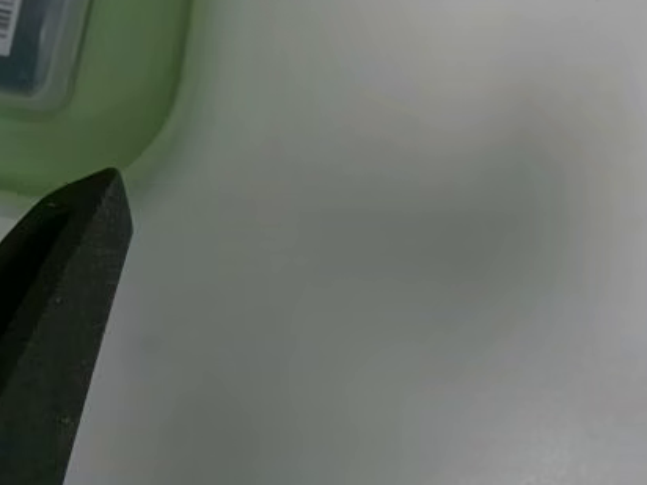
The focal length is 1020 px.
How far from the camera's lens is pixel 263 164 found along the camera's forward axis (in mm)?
254

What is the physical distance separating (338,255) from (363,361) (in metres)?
0.027

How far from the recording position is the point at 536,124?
9.76 inches

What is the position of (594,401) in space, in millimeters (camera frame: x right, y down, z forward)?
(66, 38, 241)

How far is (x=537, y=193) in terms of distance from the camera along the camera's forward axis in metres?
0.246

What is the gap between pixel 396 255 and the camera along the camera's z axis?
24.9 centimetres

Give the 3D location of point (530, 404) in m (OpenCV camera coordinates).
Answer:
(0.050, 0.039, 0.243)

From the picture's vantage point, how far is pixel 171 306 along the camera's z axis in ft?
0.835

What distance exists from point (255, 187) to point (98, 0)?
61 mm

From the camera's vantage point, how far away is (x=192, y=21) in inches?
10.13

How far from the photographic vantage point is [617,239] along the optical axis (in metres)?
0.243

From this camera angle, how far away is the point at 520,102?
9.79 inches

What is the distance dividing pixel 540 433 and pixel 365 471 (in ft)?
0.142

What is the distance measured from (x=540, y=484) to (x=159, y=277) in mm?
106

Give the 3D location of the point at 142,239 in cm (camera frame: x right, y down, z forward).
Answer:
(-4.4, -0.1, 25.6)

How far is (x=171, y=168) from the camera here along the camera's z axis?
25.7 centimetres
